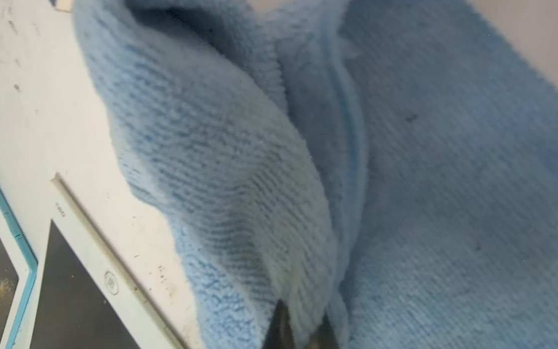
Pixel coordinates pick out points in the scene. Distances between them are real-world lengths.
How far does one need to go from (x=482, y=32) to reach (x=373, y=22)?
0.028 m

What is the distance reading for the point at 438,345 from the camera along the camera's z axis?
10.5 centimetres

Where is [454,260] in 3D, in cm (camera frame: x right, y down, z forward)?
(5.0, 2.2, 9.7)

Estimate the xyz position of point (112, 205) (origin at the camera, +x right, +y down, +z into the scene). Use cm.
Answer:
(-9.8, 1.5, 20.6)

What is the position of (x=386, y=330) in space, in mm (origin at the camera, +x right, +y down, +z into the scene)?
(35, 45, 112)

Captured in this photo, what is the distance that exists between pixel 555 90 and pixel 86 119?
0.720ft

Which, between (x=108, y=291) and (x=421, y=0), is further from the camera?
(x=108, y=291)

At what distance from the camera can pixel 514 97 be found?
3.17 inches

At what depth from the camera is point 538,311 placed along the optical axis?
0.089m

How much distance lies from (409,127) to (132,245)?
17.1cm

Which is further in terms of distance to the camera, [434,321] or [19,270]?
[19,270]

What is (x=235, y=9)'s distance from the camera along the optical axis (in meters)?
0.079

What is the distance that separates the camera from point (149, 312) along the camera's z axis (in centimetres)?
20.7

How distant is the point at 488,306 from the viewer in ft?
0.313

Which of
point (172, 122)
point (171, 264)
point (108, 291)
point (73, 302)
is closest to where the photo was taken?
point (172, 122)

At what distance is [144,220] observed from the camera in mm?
190

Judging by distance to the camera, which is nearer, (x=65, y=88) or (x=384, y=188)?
(x=384, y=188)

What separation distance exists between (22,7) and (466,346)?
289 mm

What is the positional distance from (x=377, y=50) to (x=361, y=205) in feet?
0.142

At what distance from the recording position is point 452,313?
0.331ft

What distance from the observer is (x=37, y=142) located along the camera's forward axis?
9.57 inches

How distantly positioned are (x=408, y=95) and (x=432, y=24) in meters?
0.019

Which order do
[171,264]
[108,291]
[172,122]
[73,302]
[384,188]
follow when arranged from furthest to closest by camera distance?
[73,302]
[108,291]
[171,264]
[384,188]
[172,122]
